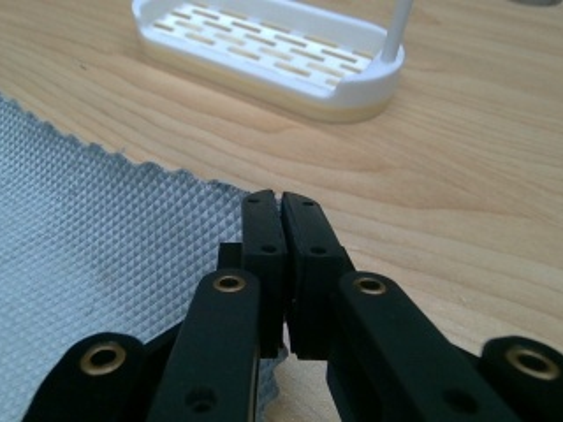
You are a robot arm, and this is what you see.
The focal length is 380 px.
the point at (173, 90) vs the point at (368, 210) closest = point at (368, 210)
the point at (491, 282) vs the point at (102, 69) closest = point at (491, 282)
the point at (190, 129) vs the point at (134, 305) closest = point at (134, 305)
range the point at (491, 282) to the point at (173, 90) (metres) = 0.180
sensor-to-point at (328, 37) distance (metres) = 0.230
